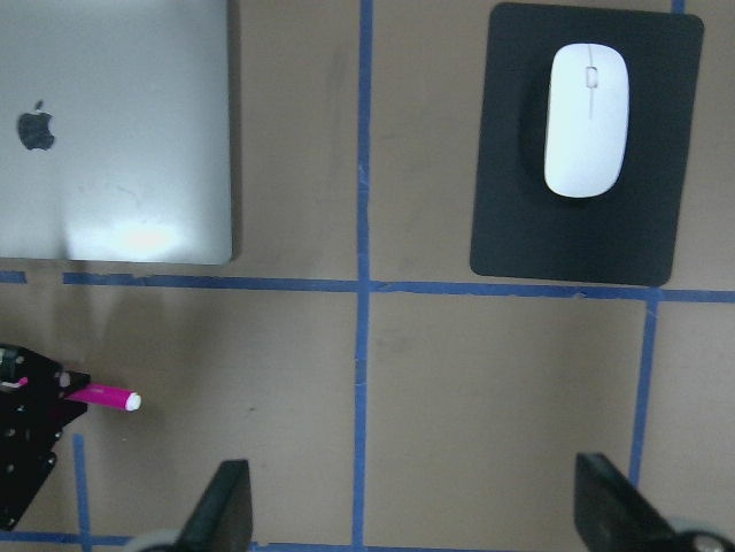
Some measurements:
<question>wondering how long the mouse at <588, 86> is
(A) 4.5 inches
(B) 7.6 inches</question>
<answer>A</answer>
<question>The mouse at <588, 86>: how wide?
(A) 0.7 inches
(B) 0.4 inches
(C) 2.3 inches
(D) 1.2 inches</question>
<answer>C</answer>
